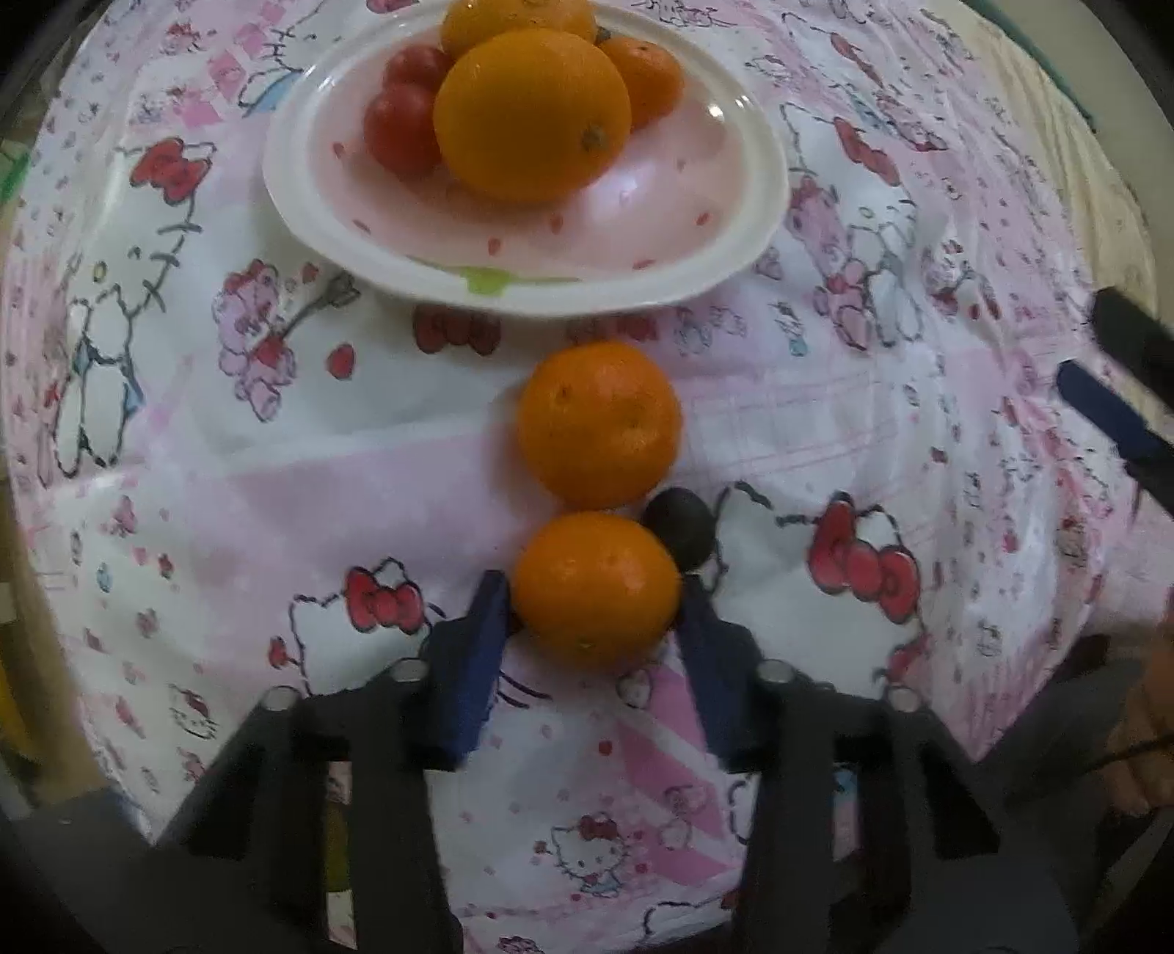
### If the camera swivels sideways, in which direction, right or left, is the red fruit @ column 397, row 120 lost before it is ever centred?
right

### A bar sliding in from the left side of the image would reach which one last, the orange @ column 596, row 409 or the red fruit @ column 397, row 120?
the orange

